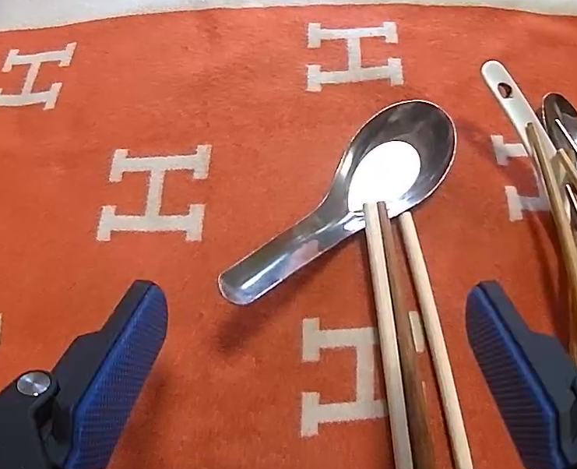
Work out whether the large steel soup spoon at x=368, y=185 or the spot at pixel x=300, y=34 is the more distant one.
The spot at pixel x=300, y=34 is the farther one.
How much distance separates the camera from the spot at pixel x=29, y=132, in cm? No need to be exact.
Roughly 21 centimetres from the viewpoint.
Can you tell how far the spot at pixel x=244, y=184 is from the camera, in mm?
Approximately 200 millimetres.
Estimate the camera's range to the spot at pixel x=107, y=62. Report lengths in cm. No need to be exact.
It's roughly 22 centimetres from the lens.
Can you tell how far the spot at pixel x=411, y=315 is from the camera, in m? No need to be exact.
Estimated at 0.18 metres.
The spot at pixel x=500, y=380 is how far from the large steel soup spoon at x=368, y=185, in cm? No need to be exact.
roughly 12 centimetres
